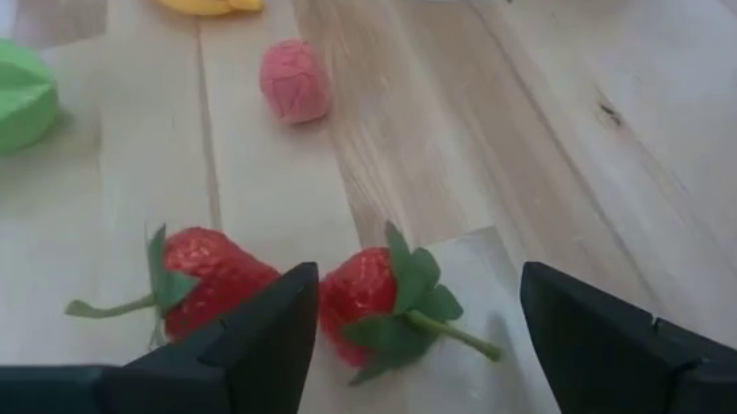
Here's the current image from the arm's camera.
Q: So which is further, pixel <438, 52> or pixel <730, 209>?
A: Pixel <438, 52>
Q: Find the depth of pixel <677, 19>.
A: 7.0 inches
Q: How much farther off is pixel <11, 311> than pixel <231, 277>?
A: 1.0 inches
